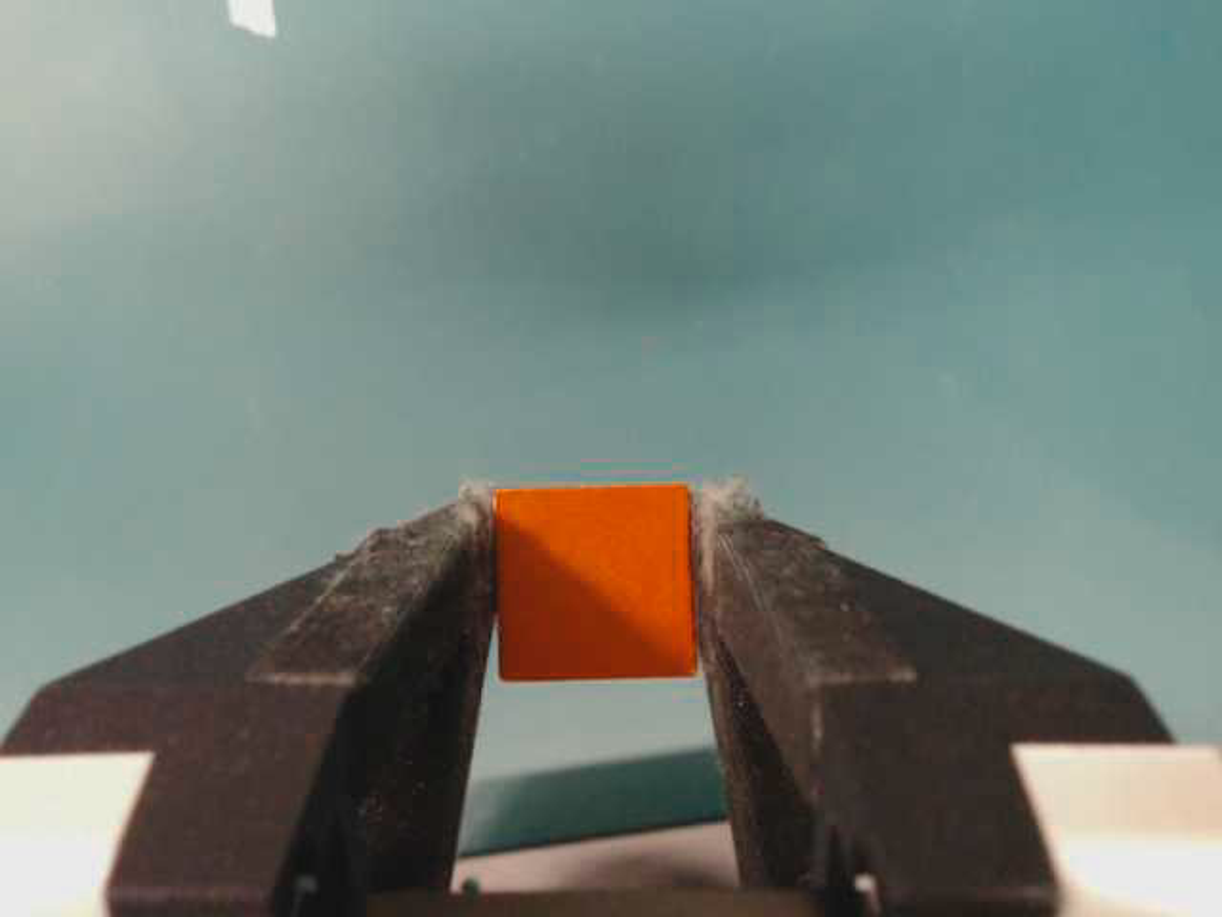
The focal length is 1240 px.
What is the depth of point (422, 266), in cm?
33.0
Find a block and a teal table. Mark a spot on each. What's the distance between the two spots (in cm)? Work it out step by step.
Block: pixel (594, 579), depth ≈ 15.4 cm
Teal table: pixel (860, 249), depth ≈ 32.4 cm
Gap in the image plane ≈ 9.9 cm
Depth gap = 32.4 − 15.4 = 17.0 cm
Total distance = √(gap in the image plane² + depth gap²) = √(9.9² + 17.0²) = 19.7 cm
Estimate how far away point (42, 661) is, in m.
0.328
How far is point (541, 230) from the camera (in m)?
0.329
